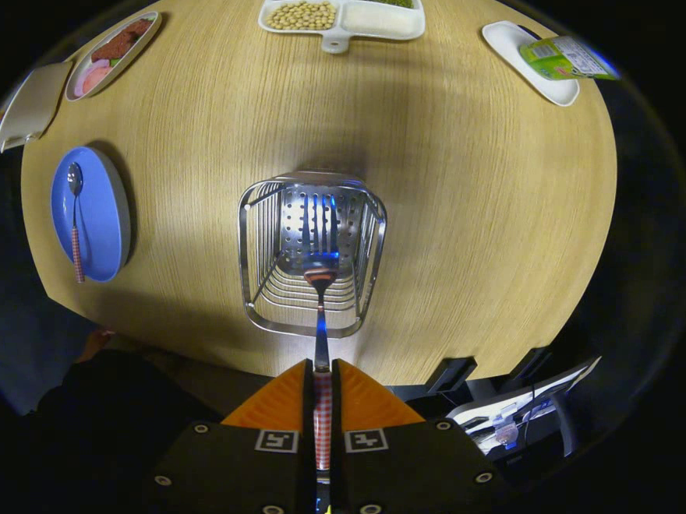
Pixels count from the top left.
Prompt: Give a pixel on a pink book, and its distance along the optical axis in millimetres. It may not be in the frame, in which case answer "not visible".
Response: not visible

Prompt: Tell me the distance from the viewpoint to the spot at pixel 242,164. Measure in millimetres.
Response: 203

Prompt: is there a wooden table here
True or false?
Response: True.

